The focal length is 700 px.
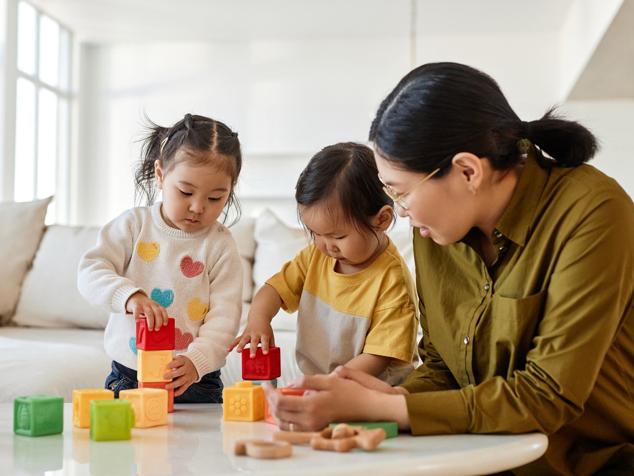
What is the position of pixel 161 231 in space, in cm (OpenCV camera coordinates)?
(-34, -1, 153)

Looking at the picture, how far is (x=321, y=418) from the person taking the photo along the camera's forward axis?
36.9 inches

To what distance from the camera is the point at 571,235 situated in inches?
40.9

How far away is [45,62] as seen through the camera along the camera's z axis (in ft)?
21.5

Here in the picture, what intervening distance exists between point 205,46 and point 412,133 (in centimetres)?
633

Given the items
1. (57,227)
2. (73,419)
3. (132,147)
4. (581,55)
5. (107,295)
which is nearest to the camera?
(73,419)

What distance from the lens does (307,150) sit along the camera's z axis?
6824mm

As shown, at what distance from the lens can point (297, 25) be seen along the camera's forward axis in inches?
260

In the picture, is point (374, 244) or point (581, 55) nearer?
point (374, 244)

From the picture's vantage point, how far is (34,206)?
3.06 metres

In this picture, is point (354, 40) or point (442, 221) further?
point (354, 40)

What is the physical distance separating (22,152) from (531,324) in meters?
5.77

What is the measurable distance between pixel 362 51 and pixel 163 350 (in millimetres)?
6051

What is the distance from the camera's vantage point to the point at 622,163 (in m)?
6.32

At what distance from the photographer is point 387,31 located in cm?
670

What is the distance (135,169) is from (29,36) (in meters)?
5.05

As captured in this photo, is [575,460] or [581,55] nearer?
[575,460]

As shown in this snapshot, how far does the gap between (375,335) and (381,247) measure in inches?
8.5

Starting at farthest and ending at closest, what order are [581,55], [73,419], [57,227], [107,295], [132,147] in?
1. [132,147]
2. [581,55]
3. [57,227]
4. [107,295]
5. [73,419]

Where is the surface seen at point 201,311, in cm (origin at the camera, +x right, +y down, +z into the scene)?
(-25, 16, 149)

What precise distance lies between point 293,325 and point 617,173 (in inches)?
183

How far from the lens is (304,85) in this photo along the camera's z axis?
686 centimetres

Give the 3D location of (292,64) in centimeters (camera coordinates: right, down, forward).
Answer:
(-25, -173, 691)
